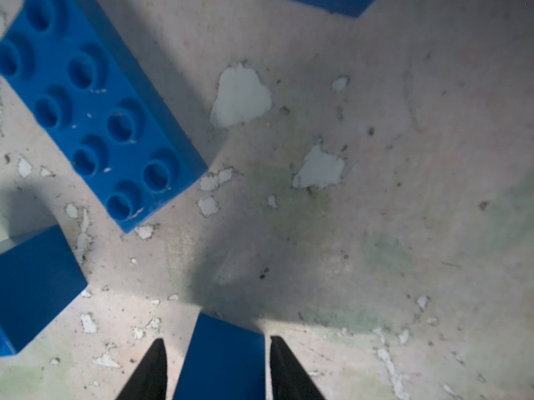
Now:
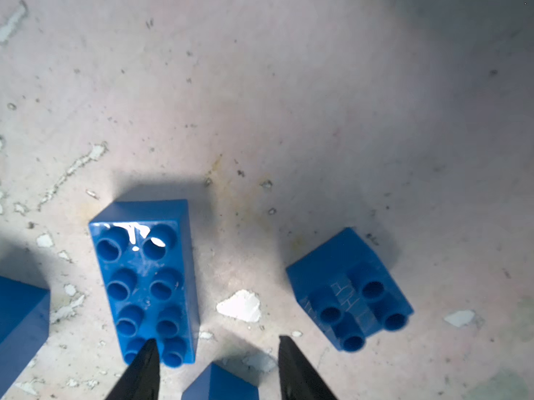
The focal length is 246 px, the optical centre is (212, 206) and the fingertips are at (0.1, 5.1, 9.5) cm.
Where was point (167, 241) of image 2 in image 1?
out of view
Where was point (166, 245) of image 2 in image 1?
[48, 3]
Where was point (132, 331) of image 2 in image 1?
[96, 165]
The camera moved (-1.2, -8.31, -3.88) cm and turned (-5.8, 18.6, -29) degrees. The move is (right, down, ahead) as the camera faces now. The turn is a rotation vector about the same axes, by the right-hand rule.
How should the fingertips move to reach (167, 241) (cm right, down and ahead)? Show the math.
Match in image 1: out of view, so can't triangulate
Depth by eye ≈ 8.3 cm
Right of the camera = (x - centre x) * depth / focal length = (167 - 212) * 8.3 / 246 = -1.5 cm
Down from the camera = (y - centre y) * depth / focal length = (241 - 206) * 8.3 / 246 = 1.2 cm
Offset = (right, down, depth) - fingertips = (-1.5, 1.2, 8.3) - (0.1, 5.1, 9.5) = (-1.6, -3.9, -1.2) cm
If I closed now, would that point be between the fingertips? no
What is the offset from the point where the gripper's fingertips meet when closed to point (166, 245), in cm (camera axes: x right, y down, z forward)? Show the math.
Match in image 1: (48, 3)
Lens distortion: small
With the camera's turn undone = (48, 3) rotated by (5.8, -18.6, 29) degrees = (65, -209)
Parallax in y = -209 - 245 = -454 px
Pixels from centre = -209 - 206 = -415 px
Depth = (focal length * move down - pixels from centre * move ahead) / parallax = (246 * (-8.31) - (-415) * (-3.88)) / (-454) = (-2044.26 - 1610.2) / (-454) = -3654.46 / (-454) = 8.0 cm
Right of the camera = (x - centre x) * depth / focal length = (166 - 212) * 8.0 / 246 = -1.5 cm
Down from the camera = (y - centre y) * depth / focal length = (245 - 206) * 8.0 / 246 = 1.3 cm
Offset = (right, down, depth) - fingertips = (-1.5, 1.3, 8.0) - (0.1, 5.1, 9.5) = (-1.6, -3.8, -1.5) cm
If I closed now, would that point be between the fingertips? no
